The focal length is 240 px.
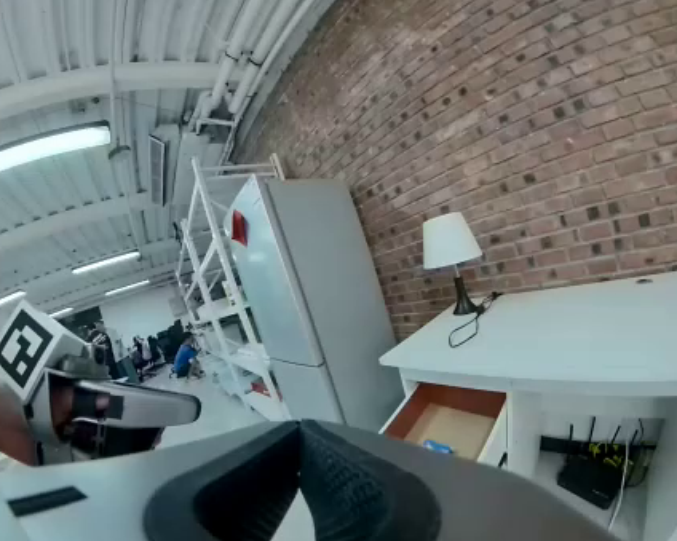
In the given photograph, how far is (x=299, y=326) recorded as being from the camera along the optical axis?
0.974 m

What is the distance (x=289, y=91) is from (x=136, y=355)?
16.410 ft

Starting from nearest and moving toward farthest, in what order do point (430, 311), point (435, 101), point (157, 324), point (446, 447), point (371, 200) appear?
point (446, 447)
point (435, 101)
point (430, 311)
point (371, 200)
point (157, 324)

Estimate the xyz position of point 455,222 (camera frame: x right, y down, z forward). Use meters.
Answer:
(0.410, -0.173, 0.826)

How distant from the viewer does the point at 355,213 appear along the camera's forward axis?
1.335 meters

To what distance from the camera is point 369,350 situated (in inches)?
46.33

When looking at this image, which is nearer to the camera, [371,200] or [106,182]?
[371,200]

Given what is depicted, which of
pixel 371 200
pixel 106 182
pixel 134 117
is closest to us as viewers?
pixel 371 200

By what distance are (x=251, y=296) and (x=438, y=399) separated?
1018mm

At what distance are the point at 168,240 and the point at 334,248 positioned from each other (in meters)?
4.449

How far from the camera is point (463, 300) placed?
87.6 cm

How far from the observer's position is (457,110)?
0.905m

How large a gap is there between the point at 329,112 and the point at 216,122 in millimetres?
1045

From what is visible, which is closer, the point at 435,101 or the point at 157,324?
the point at 435,101

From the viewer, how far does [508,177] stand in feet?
2.757

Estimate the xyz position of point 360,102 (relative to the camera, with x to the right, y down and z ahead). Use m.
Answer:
(0.135, -0.910, 1.217)

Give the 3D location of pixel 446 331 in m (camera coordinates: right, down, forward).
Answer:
(0.359, 0.191, 0.757)

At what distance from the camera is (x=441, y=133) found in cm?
98.1

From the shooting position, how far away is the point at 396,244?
1282mm

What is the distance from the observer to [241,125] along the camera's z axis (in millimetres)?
2066

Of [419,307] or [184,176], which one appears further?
[184,176]

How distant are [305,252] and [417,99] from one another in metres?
0.873

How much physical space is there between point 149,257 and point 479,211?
5.191m
